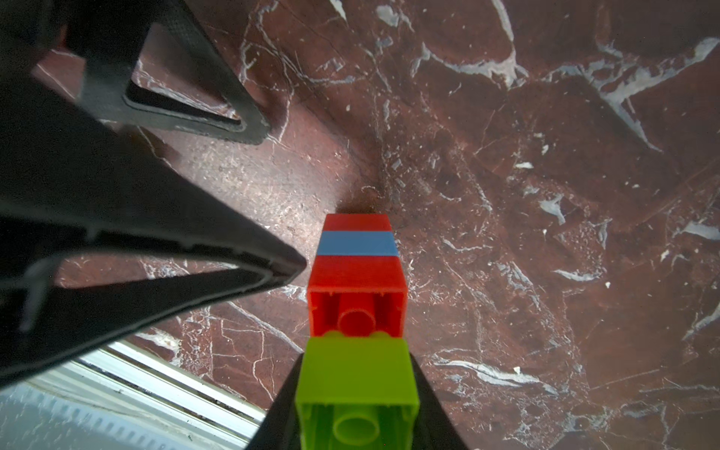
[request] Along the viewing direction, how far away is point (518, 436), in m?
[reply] 0.271 metres, roughly.
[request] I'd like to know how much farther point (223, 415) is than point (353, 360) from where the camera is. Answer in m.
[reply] Something like 0.185 metres.
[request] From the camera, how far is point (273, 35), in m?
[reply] 0.139 metres, roughly.
